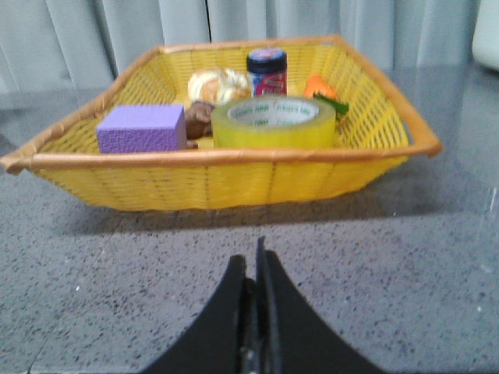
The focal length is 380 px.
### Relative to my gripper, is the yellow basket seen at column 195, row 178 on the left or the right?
Left.

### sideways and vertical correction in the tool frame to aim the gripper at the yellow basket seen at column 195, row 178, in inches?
Left: 1.6 in; down: 0.9 in.

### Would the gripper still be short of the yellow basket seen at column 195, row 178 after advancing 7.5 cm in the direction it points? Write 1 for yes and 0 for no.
1

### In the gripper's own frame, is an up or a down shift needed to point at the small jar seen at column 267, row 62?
Up.

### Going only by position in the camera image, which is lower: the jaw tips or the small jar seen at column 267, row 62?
The jaw tips.

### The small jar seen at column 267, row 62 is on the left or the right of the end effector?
Right.

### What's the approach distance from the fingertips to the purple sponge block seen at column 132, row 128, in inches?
7.5 in.

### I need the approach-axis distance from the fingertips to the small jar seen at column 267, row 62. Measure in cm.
35.2 cm.

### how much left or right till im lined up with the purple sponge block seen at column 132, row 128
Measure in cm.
Left: 9.2 cm.

